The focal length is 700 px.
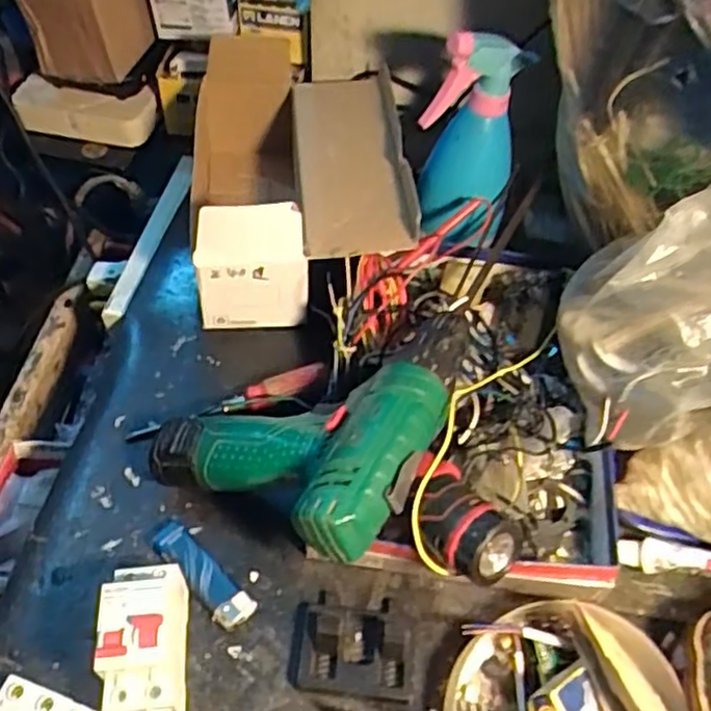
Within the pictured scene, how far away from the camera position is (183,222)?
2.120ft

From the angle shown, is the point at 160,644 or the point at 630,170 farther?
the point at 630,170

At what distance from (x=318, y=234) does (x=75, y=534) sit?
0.277 m

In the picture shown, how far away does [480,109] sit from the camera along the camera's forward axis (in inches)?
22.43

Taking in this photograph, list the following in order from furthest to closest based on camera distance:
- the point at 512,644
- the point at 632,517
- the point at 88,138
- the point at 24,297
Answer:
1. the point at 24,297
2. the point at 88,138
3. the point at 632,517
4. the point at 512,644

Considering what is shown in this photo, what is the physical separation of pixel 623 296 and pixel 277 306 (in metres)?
0.261

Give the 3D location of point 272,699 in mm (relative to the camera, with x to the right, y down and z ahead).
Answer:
(-49, 202, 413)

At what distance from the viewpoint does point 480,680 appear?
16.66 inches

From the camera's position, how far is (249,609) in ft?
1.440

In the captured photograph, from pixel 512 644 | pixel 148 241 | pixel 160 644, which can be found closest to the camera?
pixel 160 644

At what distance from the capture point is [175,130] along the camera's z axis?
744 millimetres

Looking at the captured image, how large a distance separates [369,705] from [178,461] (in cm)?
19.0

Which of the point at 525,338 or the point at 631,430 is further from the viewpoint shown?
the point at 525,338

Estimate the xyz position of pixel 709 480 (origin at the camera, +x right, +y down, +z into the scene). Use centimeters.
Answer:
(21.6, 7.7, 43.0)

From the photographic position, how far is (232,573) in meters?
0.459

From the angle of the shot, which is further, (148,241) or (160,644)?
(148,241)

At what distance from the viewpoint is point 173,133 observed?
2.441ft

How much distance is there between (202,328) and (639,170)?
359mm

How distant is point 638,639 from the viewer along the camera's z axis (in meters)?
0.420

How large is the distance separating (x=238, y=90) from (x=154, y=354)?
0.273m

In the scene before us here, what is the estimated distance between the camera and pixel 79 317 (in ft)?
2.293

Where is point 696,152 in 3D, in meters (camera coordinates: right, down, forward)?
(0.222, -0.132, 0.458)

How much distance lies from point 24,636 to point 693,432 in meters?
0.433
